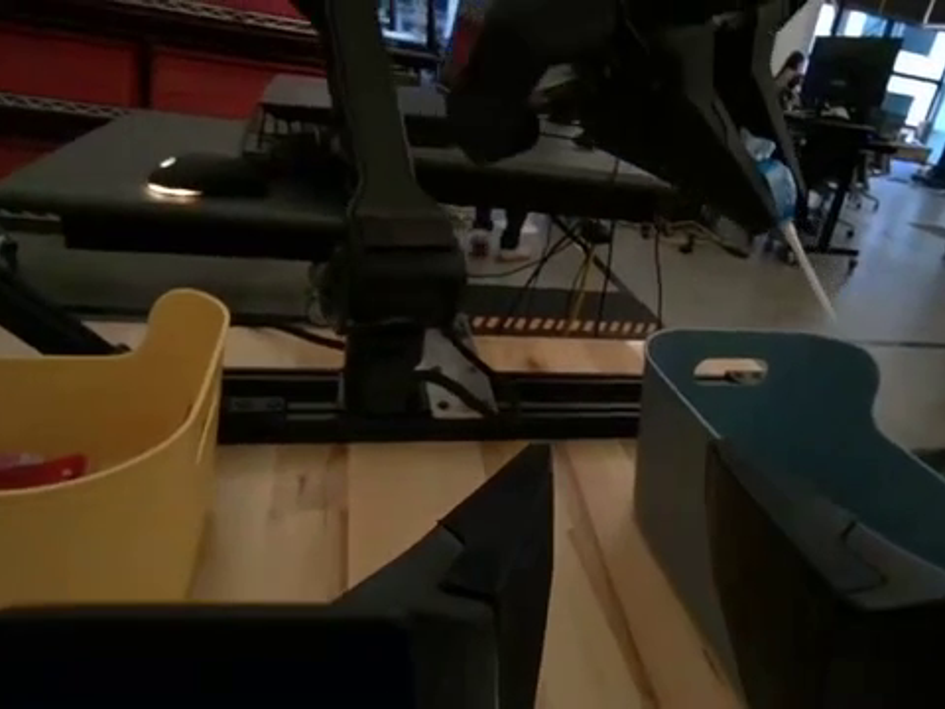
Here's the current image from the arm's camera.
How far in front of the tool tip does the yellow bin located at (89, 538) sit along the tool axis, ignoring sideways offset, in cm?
9.4 centimetres.
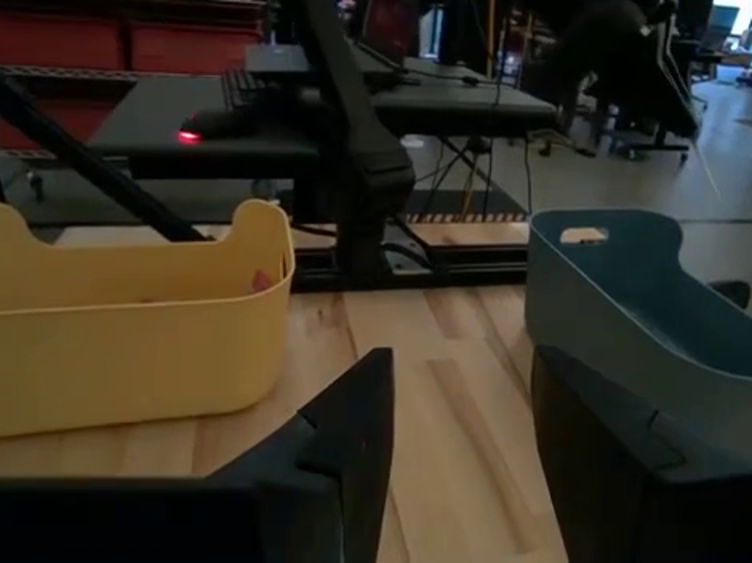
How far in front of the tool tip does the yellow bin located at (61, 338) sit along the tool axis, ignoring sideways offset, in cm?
20.0 centimetres.
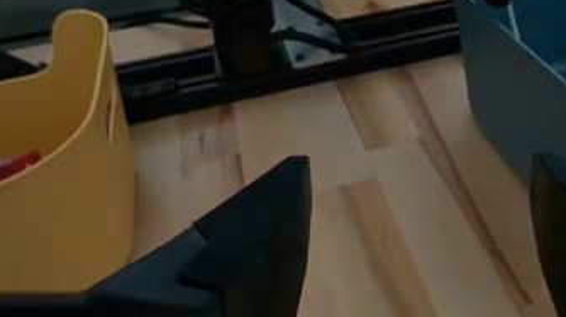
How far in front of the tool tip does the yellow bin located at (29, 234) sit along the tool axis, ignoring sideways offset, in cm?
12.8 centimetres.
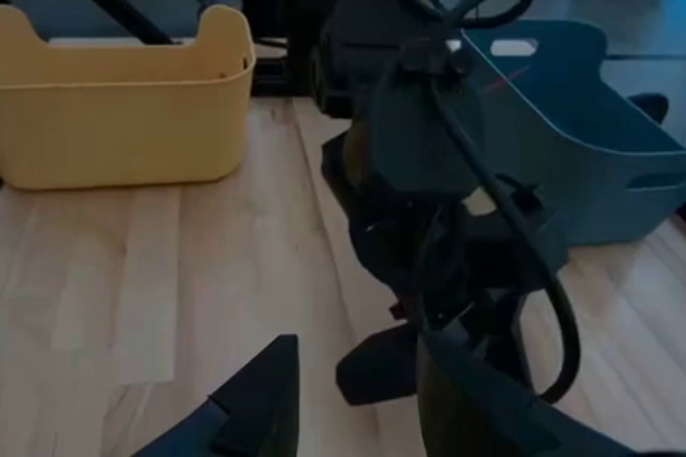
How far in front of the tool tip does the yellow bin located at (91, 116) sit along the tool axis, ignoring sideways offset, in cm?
35.7 centimetres.
